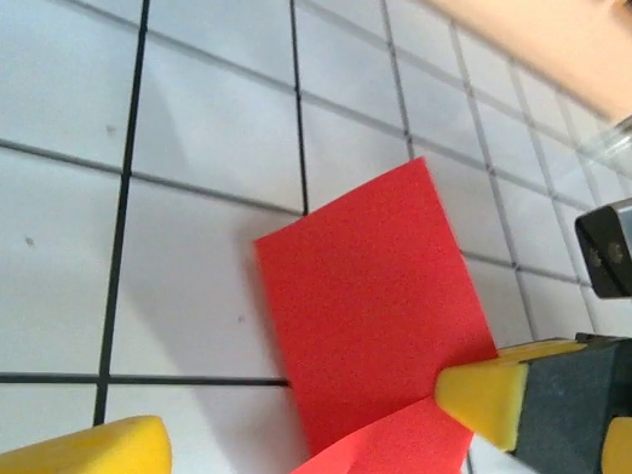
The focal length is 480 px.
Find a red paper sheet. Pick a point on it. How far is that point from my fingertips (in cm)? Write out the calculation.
Where the fingertips would meet: at (385, 441), depth ≈ 9.4 cm
Red paper sheet: at (375, 309), depth ≈ 20.8 cm
Ahead = object depth - fingertip depth = 20.8 - 9.4 = 11.4 cm
Right of the fingertips ≈ -0.2 cm
Down from the fingertips ≈ -1.6 cm
Straight-line distance = √(ahead² + right² + down²) = √(11.4² + (-0.2)² + (-1.6)²) = 11.5 cm
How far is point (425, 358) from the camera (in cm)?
20.2
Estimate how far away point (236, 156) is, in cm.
27.7
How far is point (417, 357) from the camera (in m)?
0.202
